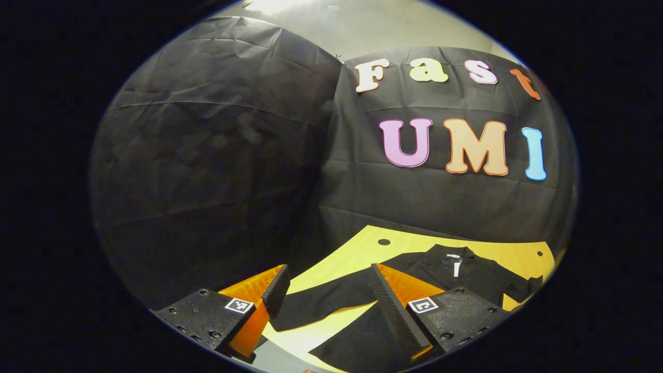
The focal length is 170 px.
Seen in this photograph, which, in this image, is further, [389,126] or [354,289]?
[389,126]

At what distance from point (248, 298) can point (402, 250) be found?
579 millimetres

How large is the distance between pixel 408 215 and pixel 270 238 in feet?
2.350

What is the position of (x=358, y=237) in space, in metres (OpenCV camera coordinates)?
(0.111, 0.228, 0.647)

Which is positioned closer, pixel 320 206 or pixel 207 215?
pixel 207 215

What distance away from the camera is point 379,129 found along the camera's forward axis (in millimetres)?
882

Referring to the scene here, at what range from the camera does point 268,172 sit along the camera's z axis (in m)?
0.630

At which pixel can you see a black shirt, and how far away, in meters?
(445, 275), 0.336 meters

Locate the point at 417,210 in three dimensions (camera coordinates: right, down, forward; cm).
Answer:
(46.1, 13.4, 78.4)

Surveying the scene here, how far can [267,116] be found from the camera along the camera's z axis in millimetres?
580

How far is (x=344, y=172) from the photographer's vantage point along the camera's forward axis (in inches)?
40.57

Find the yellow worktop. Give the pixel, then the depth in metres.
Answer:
(357, 254), 0.518 metres

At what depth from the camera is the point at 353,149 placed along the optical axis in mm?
1007

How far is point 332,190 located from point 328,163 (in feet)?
0.666

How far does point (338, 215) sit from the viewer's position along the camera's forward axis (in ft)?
3.519

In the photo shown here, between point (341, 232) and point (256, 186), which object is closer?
point (256, 186)

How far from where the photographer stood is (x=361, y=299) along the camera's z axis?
1.009 feet

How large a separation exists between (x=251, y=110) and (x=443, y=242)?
983 mm

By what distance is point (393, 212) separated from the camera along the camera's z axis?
869mm
